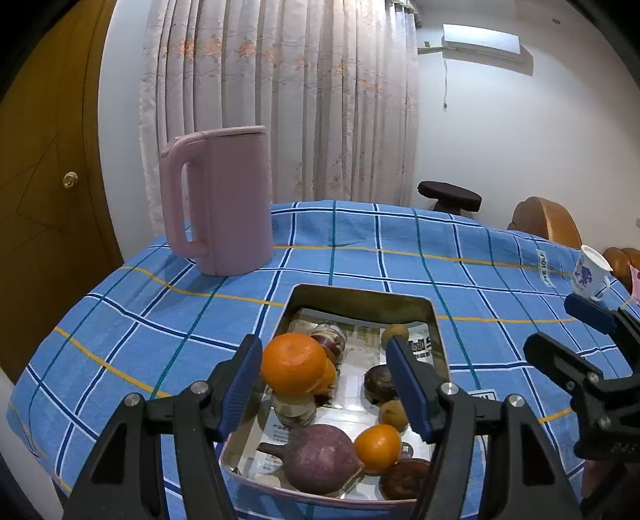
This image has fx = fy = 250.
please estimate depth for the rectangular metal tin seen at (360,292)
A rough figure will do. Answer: Seen from the camera, the rectangular metal tin seen at (360,292) lies at a depth of 0.25 m.
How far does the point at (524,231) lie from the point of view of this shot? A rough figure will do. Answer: Looking through the camera, the point at (524,231) is about 1.35 m away.
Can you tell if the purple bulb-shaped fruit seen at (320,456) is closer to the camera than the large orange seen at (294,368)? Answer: Yep
